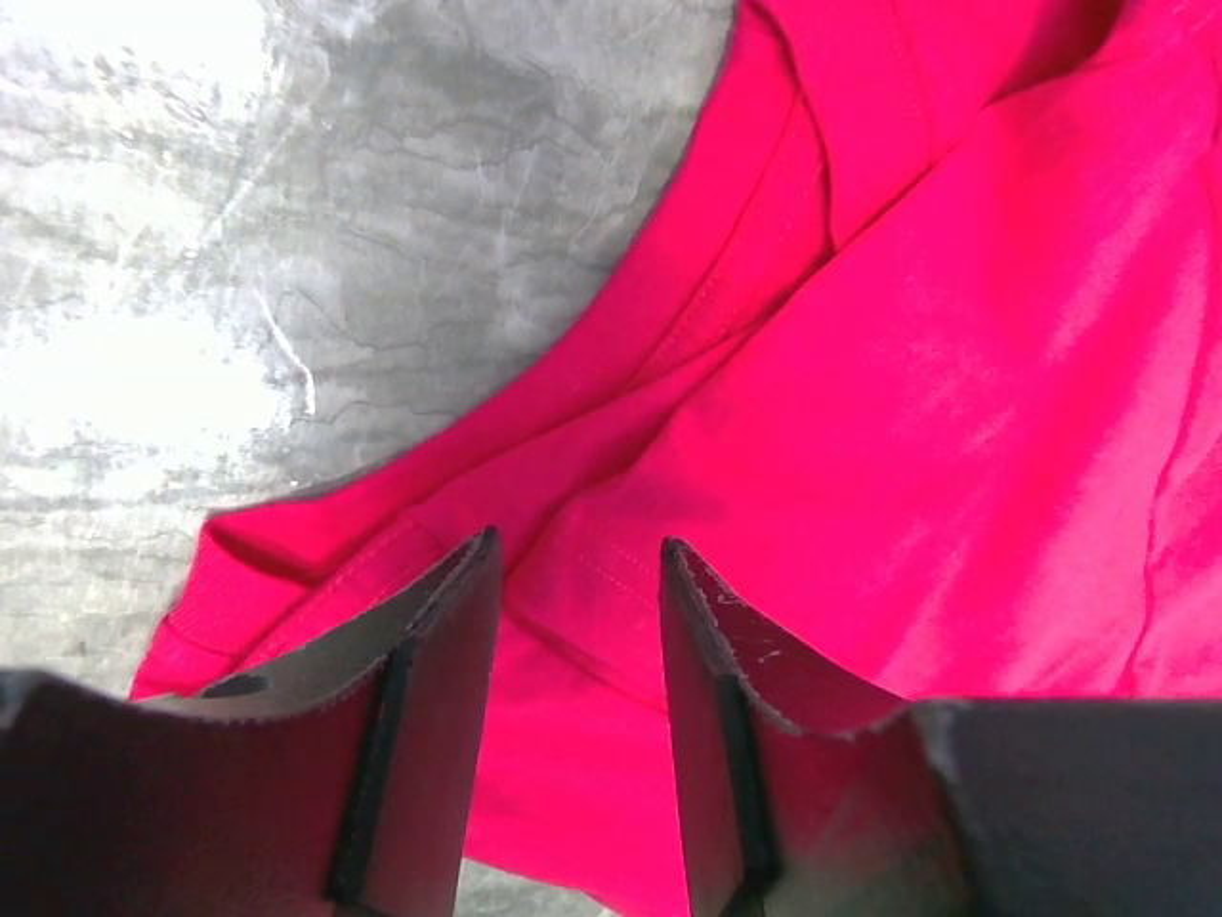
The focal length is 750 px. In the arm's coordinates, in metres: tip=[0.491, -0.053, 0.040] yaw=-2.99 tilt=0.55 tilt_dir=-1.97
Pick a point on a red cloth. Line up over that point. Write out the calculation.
Red cloth: pixel (898, 362)
Where the gripper would land: (557, 512)
Offset right in the picture ≈ 0.081 m
Offset up in the picture ≈ 0.029 m
Picture right, in the arm's axes = (cos(yaw), sin(yaw)) = (cos(-2.99), sin(-2.99)) = (-0.989, -0.151)
Picture up, in the arm's axes = (-sin(yaw), cos(yaw)) = (0.151, -0.989)
Move = offset right * picture right + offset up * picture up = 0.081 * (-0.989, -0.151) + 0.029 * (0.151, -0.989) = (-0.076, -0.041) m
Target = tip + move = (0.491, -0.053) + (-0.076, -0.041) = (0.415, -0.094) m
Distance to move = sqrt((-0.076)^2 + (-0.041)^2) = 0.086 m
Lined up to begin with (within 0.02 m)? 0.086 >= 0.02, so no
